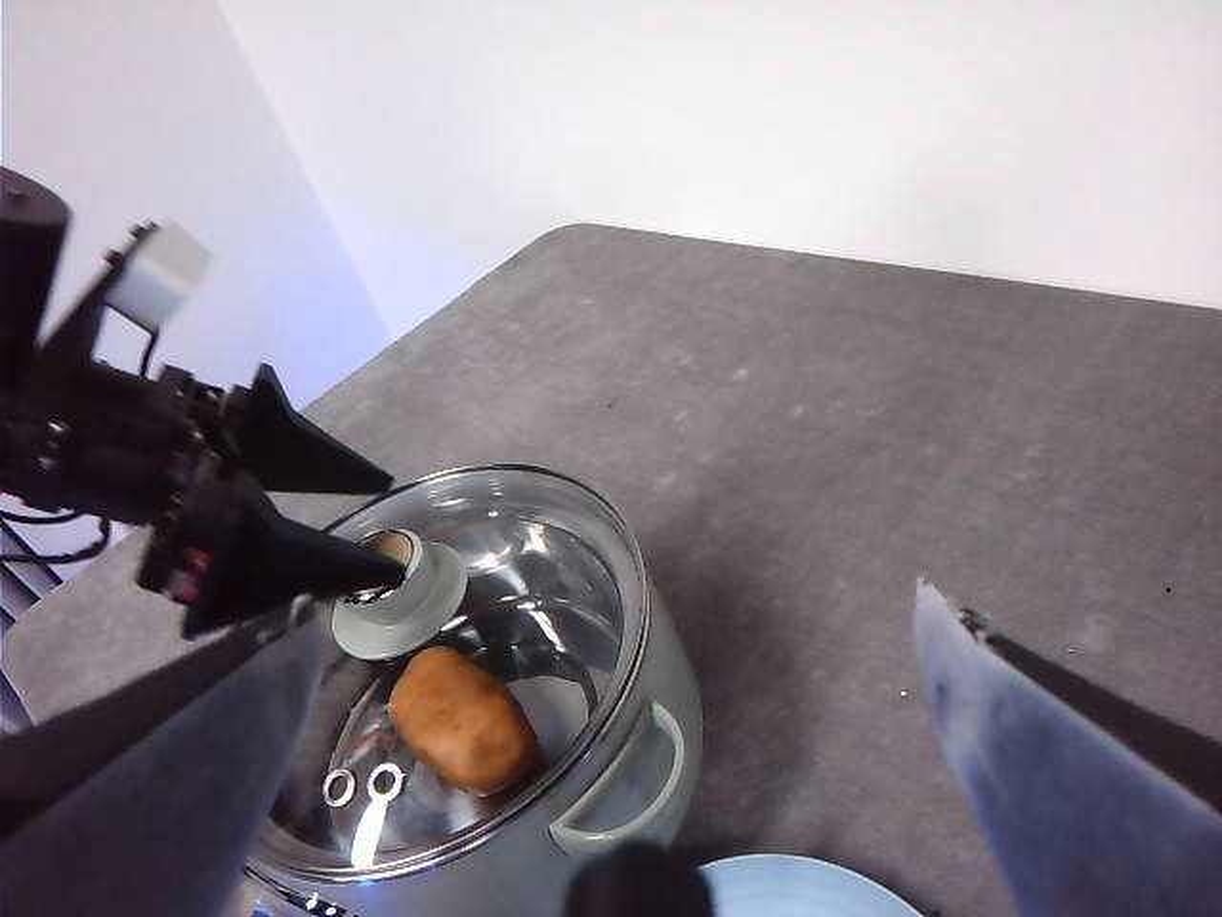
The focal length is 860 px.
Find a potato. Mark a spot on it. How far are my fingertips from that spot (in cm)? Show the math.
Where the fingertips would meet: pixel (625, 622), depth ≈ 13.4 cm
Potato: pixel (461, 719), depth ≈ 44.6 cm
Ahead = object depth − fingertip depth = 44.6 − 13.4 = 31.2 cm
Right of the fingertips ≈ -8.5 cm
Down from the fingertips ≈ 11.0 cm
Distance = √(ahead² + right² + down²) = √(31.2² + (-8.5)² + 11.0²) = 34.2 cm
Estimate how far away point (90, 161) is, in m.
1.199
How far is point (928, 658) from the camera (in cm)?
12.9
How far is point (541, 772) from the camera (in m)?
0.470
